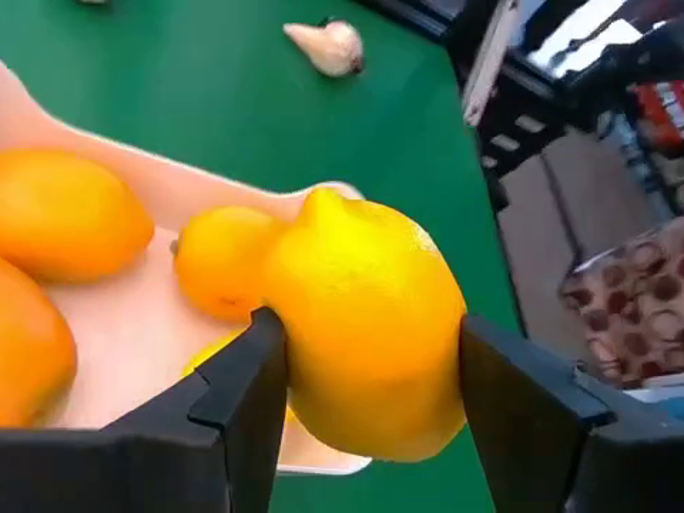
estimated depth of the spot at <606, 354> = 187 centimetres
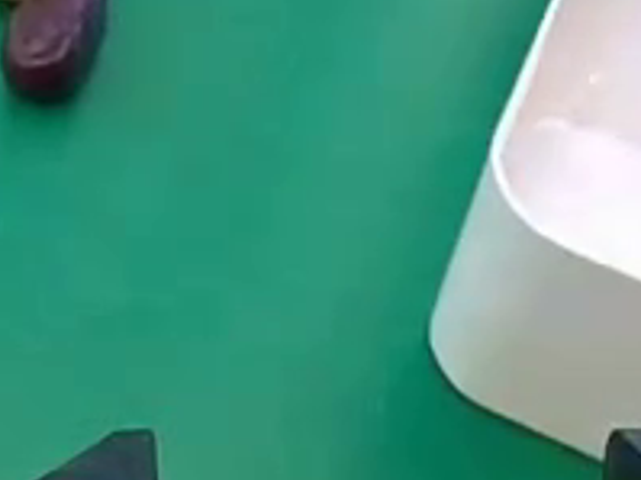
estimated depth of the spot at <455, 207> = 34 centimetres
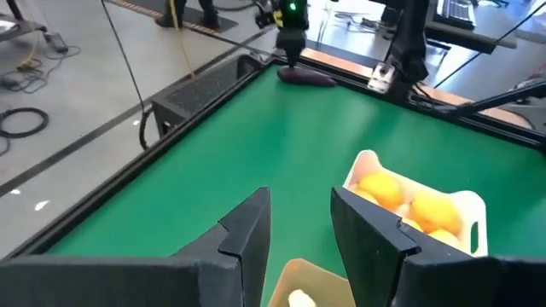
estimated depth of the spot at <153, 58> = 256 centimetres
